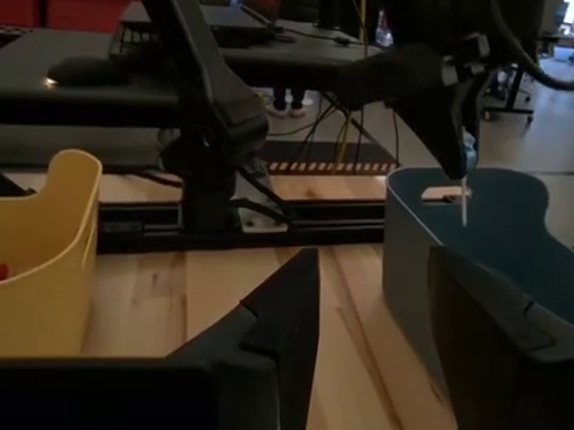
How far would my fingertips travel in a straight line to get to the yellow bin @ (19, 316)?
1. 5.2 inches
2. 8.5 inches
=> 2. 8.5 inches
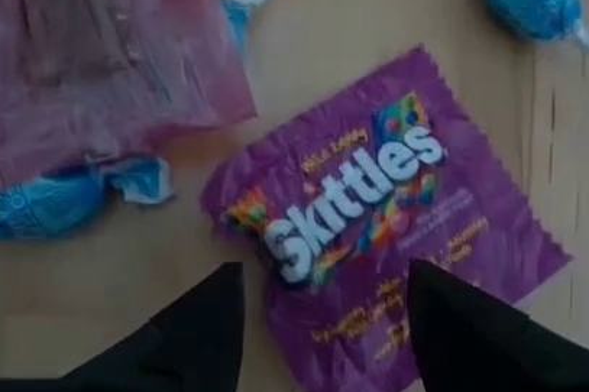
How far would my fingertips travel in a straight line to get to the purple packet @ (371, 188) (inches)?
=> 1.1 inches
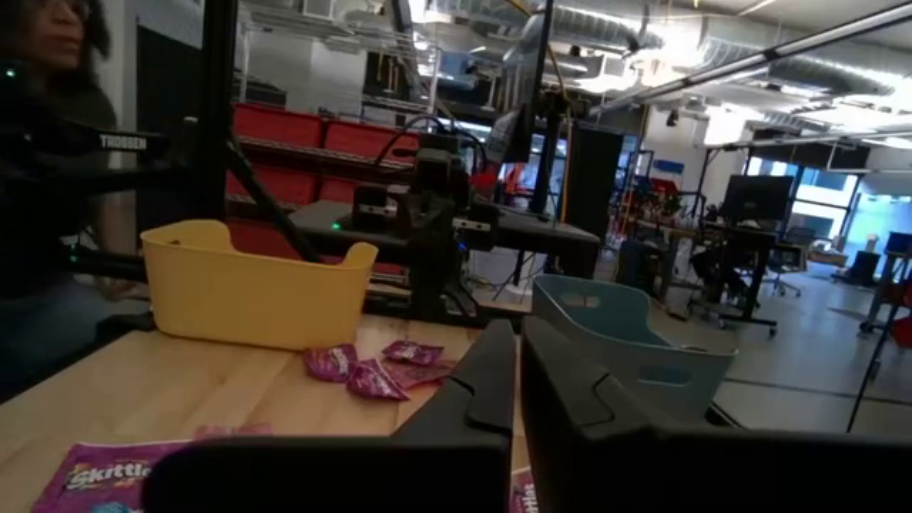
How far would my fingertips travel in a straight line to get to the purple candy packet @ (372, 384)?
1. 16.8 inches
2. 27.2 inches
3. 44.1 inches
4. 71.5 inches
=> 1. 16.8 inches
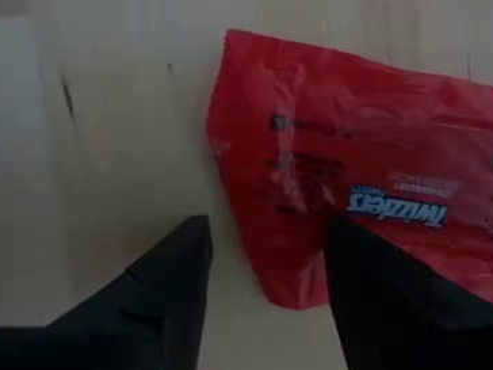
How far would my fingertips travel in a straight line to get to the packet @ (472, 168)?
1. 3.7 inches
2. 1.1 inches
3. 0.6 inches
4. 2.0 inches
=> 4. 2.0 inches
